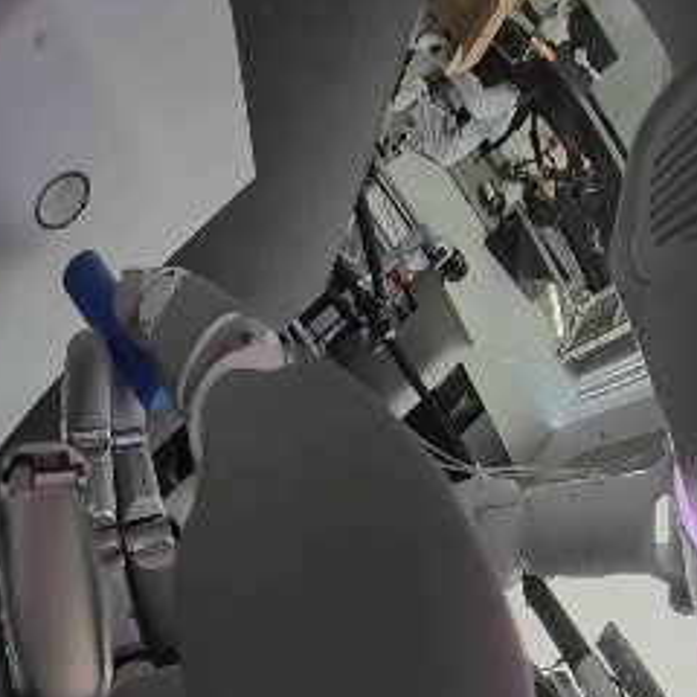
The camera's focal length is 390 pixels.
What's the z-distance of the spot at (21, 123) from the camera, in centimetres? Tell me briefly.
7.8 cm or so.
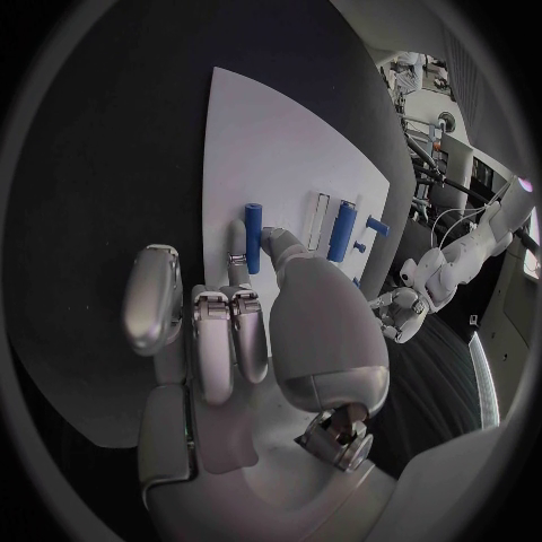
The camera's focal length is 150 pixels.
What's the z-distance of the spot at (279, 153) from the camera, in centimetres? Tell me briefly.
11.9 cm or so.
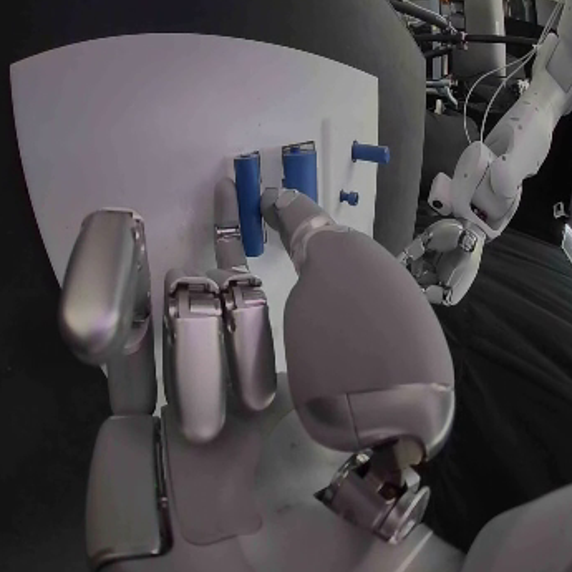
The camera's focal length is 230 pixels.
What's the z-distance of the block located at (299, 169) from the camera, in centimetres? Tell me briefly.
14.7 cm or so.
